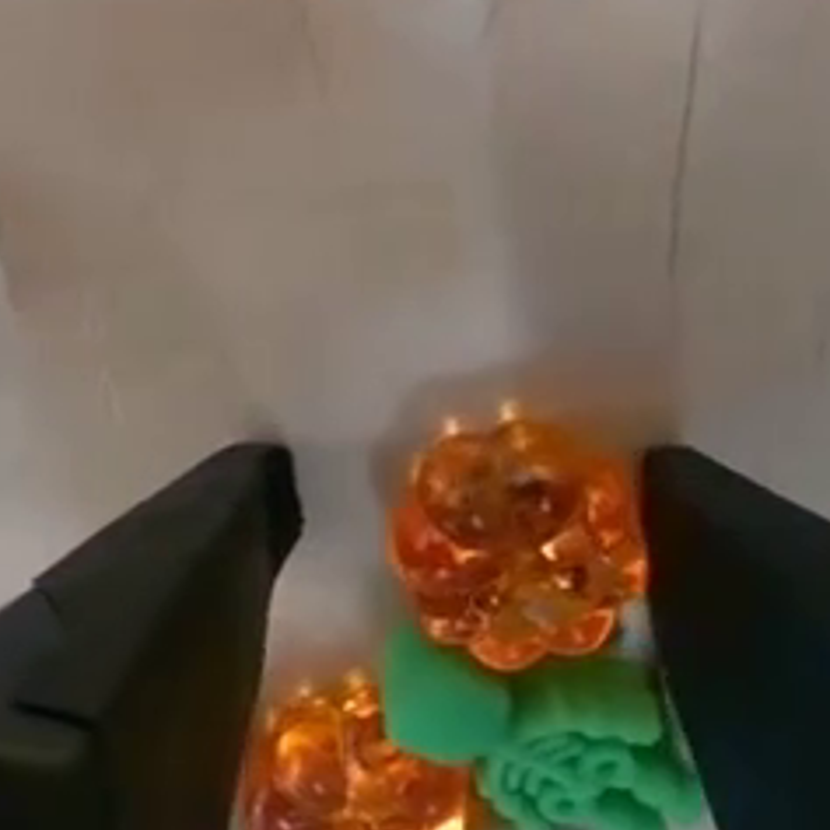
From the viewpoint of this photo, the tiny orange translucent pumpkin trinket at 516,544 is 10.0cm away.
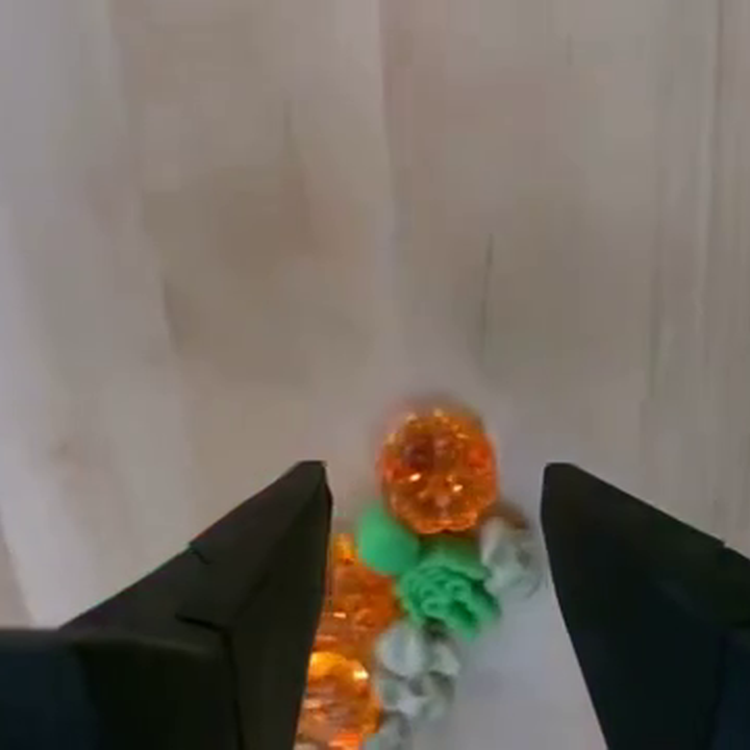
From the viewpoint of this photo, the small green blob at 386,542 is 13.8cm away.
